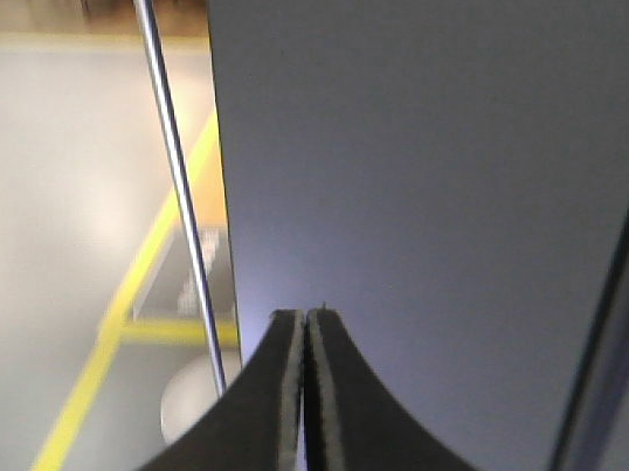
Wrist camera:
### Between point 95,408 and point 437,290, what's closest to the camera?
Point 437,290.

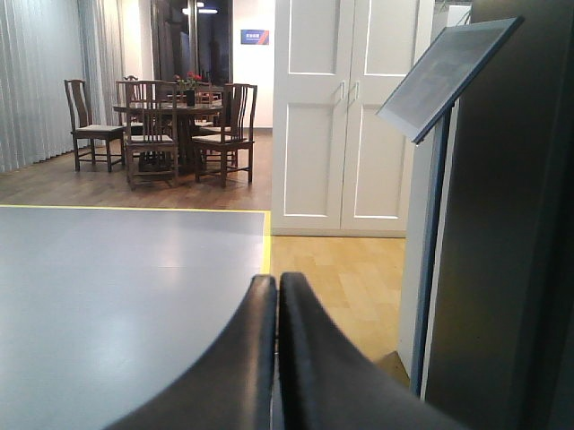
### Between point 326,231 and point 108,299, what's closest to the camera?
Point 108,299.

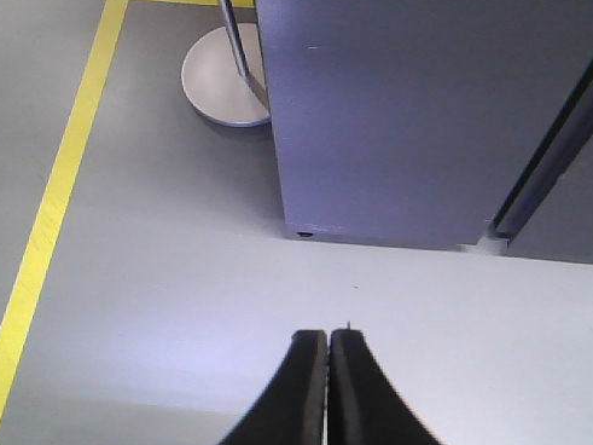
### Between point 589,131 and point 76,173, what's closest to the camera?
Point 589,131.

